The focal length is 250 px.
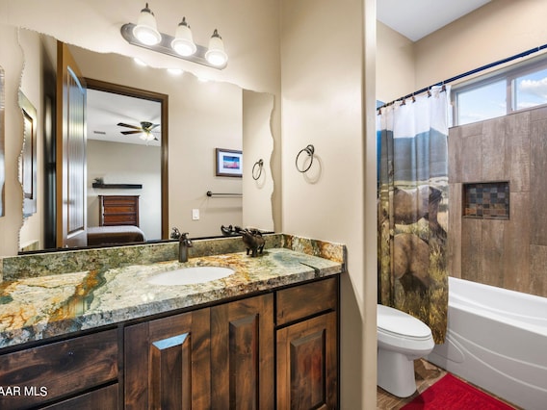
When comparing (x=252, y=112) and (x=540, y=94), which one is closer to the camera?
(x=252, y=112)

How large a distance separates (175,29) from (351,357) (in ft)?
6.71

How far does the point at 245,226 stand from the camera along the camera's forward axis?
5.53ft

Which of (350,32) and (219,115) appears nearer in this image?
(350,32)

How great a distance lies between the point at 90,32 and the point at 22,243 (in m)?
1.04

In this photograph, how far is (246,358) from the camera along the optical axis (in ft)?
3.27

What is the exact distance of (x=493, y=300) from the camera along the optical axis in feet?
7.43

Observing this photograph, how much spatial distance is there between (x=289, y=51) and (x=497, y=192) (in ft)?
7.33

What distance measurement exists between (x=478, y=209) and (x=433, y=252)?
3.10ft

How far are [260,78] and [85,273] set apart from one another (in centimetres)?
155

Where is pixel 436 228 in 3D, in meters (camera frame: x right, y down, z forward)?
(1.25, 0.18, 1.99)

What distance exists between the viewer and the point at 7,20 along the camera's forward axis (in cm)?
97

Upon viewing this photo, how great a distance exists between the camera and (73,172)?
3.76 ft

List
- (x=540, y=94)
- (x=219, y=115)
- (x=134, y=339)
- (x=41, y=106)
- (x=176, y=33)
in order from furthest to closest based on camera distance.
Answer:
(x=540, y=94)
(x=219, y=115)
(x=176, y=33)
(x=41, y=106)
(x=134, y=339)

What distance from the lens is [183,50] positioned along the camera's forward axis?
1.35 meters

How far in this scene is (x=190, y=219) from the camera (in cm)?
149

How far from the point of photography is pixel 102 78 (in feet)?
4.01

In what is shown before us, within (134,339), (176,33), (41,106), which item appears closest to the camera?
(134,339)

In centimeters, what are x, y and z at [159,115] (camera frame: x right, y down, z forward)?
(-67, -52, 140)

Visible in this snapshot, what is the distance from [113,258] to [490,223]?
119 inches

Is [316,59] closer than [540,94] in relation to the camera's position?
Yes

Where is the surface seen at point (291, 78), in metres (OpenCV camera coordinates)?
(0.12, -0.88, 1.73)

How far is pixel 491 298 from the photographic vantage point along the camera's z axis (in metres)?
2.28
